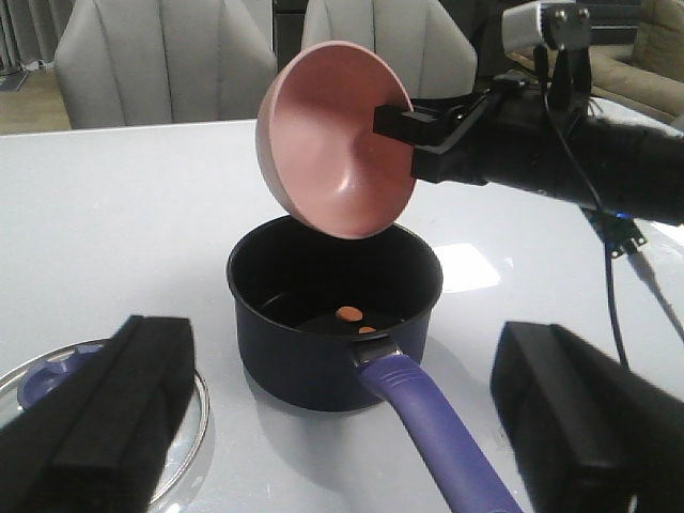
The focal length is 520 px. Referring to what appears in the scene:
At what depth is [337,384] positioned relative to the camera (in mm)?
379

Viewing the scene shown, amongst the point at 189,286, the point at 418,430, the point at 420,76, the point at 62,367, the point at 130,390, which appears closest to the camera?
the point at 130,390

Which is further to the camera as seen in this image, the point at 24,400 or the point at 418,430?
the point at 24,400

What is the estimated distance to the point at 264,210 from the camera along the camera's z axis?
25.85 inches

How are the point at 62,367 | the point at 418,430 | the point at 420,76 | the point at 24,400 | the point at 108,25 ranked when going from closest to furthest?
the point at 418,430 → the point at 24,400 → the point at 62,367 → the point at 108,25 → the point at 420,76

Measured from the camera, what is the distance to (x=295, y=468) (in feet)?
1.191

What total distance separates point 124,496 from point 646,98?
69.13 inches

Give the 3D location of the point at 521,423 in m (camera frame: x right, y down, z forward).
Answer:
(0.032, 0.034, 0.094)

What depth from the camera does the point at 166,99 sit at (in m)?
1.313

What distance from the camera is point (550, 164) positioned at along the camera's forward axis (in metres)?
0.317

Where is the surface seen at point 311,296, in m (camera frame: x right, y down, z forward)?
(-0.031, 0.062, 0.512)

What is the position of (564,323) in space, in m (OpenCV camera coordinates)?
(0.210, 0.086, 0.500)

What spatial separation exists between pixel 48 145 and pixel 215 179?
0.268m

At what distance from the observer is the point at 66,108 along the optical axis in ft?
3.827

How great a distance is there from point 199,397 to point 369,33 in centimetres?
118.9

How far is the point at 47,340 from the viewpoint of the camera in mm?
453

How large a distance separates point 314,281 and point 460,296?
146 mm

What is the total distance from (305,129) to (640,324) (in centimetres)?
37.3

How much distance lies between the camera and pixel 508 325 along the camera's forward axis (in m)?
0.104

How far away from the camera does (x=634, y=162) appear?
298 millimetres

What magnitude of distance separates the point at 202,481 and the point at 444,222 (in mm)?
413

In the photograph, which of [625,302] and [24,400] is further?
[625,302]

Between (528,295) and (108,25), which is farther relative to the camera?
(108,25)
